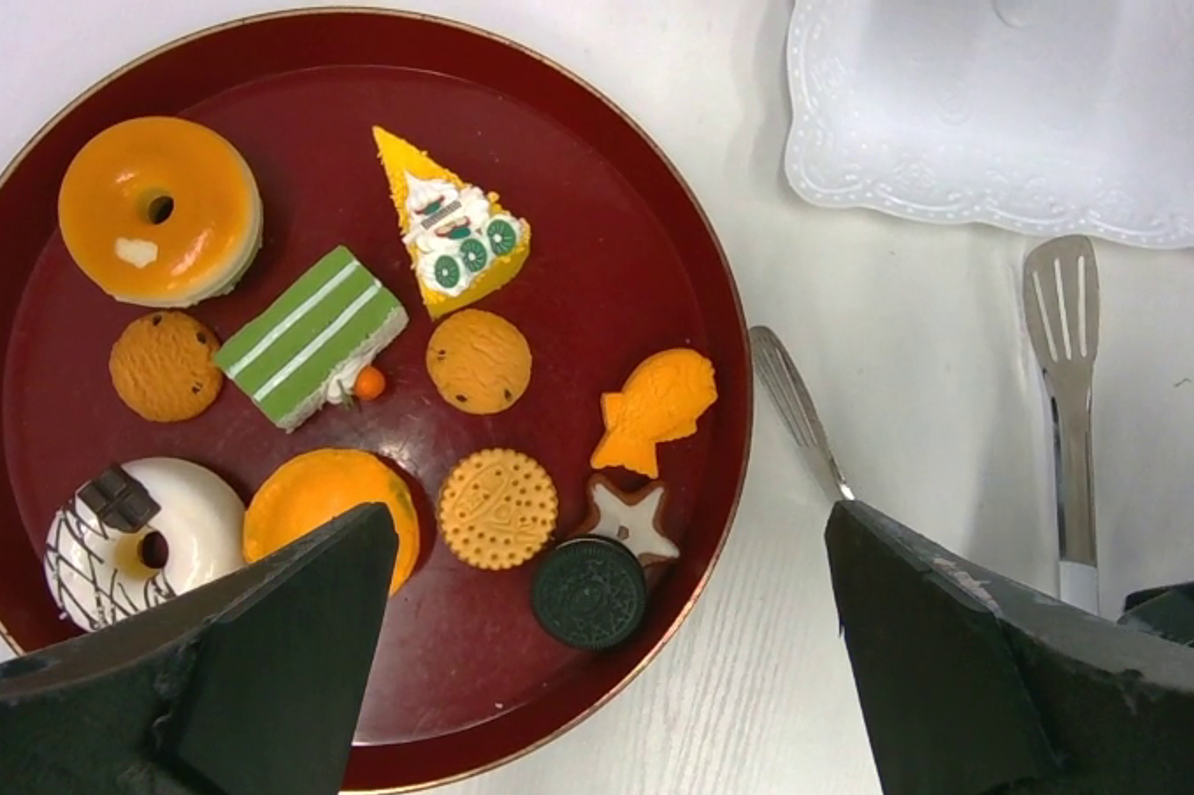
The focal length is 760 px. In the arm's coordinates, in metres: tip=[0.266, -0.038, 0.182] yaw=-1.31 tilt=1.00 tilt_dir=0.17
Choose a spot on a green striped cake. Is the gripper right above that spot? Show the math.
Green striped cake: pixel (311, 337)
Spot straight below the gripper: (559, 513)
Gap right in the image ≈ -0.092 m
Gap up in the image ≈ 0.065 m
Image right, in the arm's axes = (cos(yaw), sin(yaw)) = (cos(-1.31), sin(-1.31)) = (0.258, -0.966)
Image up, in the arm's axes = (-sin(yaw), cos(yaw)) = (0.966, 0.258)
Move = gap right × image right + gap up × image up = -0.092 × (0.258, -0.966) + 0.065 × (0.966, 0.258) = (0.039, 0.106) m
Target = tip + move = (0.266, -0.038) + (0.039, 0.106) = (0.305, 0.068) m
Length of the move = √(0.039² + 0.106²) = 0.113 m
Lined up (within 0.02 m)? 0.113 ≥ 0.02, so no
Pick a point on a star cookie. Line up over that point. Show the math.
Star cookie: pixel (629, 518)
Spot straight below the gripper: (559, 513)
Gap right in the image ≈ 0.028 m
Gap up in the image ≈ -0.002 m
Image right, in the arm's axes = (cos(yaw), sin(yaw)) = (cos(-1.31), sin(-1.31)) = (0.258, -0.966)
Image up, in the arm's axes = (-sin(yaw), cos(yaw)) = (0.966, 0.258)
Move = gap right × image right + gap up × image up = 0.028 × (0.258, -0.966) + (-0.002) × (0.966, 0.258) = (0.005, -0.028) m
Target = tip + move = (0.266, -0.038) + (0.005, -0.028) = (0.271, -0.066) m
Length of the move = √(0.005² + (-0.028)²) = 0.028 m
Already lined up (within 0.02 m)? 0.028 ≥ 0.02, so no
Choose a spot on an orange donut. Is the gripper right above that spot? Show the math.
Orange donut: pixel (158, 207)
Spot straight below the gripper: (559, 513)
Gap right in the image ≈ -0.151 m
Gap up in the image ≈ 0.114 m
Image right, in the arm's axes = (cos(yaw), sin(yaw)) = (cos(-1.31), sin(-1.31)) = (0.258, -0.966)
Image up, in the arm's axes = (-sin(yaw), cos(yaw)) = (0.966, 0.258)
Move = gap right × image right + gap up × image up = -0.151 × (0.258, -0.966) + 0.114 × (0.966, 0.258) = (0.071, 0.175) m
Target = tip + move = (0.266, -0.038) + (0.071, 0.175) = (0.337, 0.137) m
Length of the move = √(0.071² + 0.175²) = 0.189 m
Lined up (within 0.02 m)? 0.189 ≥ 0.02, so no
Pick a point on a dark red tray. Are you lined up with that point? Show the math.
Dark red tray: pixel (689, 283)
Spot straight below the gripper: (559, 513)
Gap right in the image ≈ 0.056 m
Gap up in the image ≈ 0.099 m
Image right, in the arm's axes = (cos(yaw), sin(yaw)) = (cos(-1.31), sin(-1.31)) = (0.258, -0.966)
Image up, in the arm's axes = (-sin(yaw), cos(yaw)) = (0.966, 0.258)
Move = gap right × image right + gap up × image up = 0.056 × (0.258, -0.966) + 0.099 × (0.966, 0.258) = (0.110, -0.029) m
Target = tip + move = (0.266, -0.038) + (0.110, -0.029) = (0.376, -0.067) m
Length of the move = √(0.110² + (-0.029)²) = 0.114 m
Lined up (within 0.02 m)? 0.114 ≥ 0.02, so no
